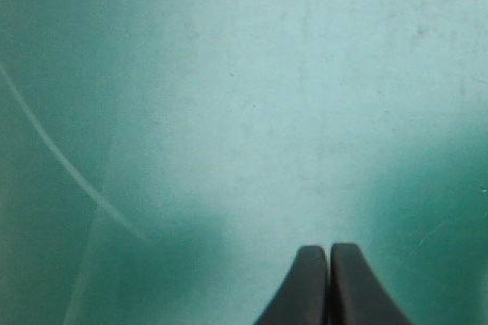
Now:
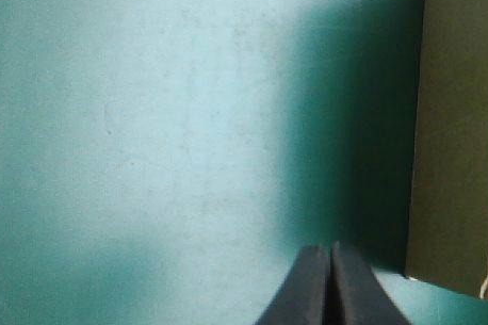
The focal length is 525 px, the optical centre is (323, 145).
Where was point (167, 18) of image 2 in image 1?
out of view
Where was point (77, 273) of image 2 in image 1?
[207, 208]
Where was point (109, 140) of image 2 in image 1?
[231, 81]
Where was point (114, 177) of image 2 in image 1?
[237, 118]
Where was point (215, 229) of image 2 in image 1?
[331, 172]
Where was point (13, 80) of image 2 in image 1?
[144, 22]
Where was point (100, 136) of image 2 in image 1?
[224, 78]
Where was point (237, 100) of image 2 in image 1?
[350, 43]
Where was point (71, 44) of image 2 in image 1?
out of view
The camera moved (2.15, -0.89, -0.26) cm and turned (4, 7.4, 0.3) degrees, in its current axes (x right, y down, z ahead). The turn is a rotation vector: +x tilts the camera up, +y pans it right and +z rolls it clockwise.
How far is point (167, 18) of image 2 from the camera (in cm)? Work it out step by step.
In image 1: out of view, so can't triangulate
Estimated depth ≈ 24.0 cm
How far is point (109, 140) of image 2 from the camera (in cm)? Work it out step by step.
In image 1: (231, 81)
Lens distortion: small
Corrected for the turn = (231, 81) rotated by (-4, -7.4, -0.3) degrees = (160, 117)
Shift in x = 160 - 109 = 51 px
Pixels from centre = 160 - 323 = -163 px
Depth = (focal length * move right - pixels from centre * move ahead) / shift = (525 * 2.15 - (-163) * (-0.26)) / 51 = (1128.75 - 42.38) / 51 = 1086.37 / 51 = 21.3 cm
